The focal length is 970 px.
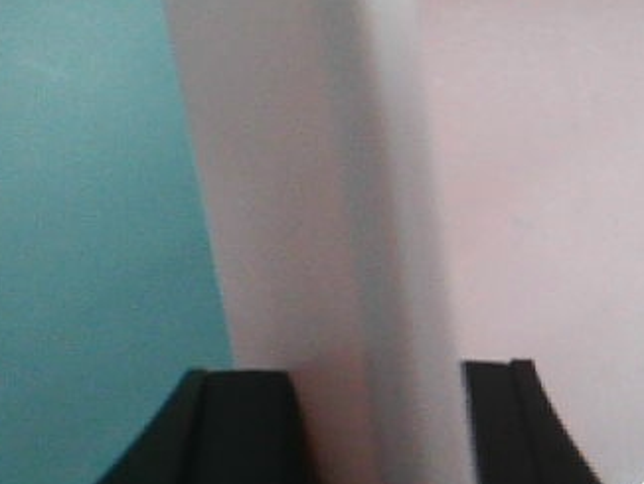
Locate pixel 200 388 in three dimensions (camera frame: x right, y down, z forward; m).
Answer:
(-0.013, 0.015, 0.104)

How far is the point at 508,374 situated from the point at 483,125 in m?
0.125

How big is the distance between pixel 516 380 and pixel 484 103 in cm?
12.6

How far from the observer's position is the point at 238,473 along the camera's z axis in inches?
3.56

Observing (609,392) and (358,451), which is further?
(609,392)

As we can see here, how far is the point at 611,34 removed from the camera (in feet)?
0.700

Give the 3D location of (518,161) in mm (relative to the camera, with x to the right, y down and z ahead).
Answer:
(45, -18, 218)

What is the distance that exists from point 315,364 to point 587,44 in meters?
0.137

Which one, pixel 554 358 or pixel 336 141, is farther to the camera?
pixel 554 358

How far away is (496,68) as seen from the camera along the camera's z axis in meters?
0.213

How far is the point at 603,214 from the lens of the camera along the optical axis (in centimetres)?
22.1

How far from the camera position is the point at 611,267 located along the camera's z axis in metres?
0.223

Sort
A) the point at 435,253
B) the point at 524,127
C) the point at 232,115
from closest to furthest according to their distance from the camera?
the point at 435,253
the point at 232,115
the point at 524,127

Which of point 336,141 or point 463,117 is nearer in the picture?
point 336,141

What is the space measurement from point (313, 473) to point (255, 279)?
0.145ft

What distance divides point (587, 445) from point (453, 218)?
0.061 meters

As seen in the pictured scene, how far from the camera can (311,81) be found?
90mm

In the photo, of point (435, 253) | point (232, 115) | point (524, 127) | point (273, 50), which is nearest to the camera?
point (435, 253)

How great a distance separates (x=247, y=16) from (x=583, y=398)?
14.5cm

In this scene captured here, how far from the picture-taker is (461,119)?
21.6 centimetres

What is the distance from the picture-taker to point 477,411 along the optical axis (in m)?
0.092

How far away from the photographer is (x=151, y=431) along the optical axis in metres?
0.096

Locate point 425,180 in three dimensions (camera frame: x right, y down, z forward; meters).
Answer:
(0.008, -0.005, 0.076)
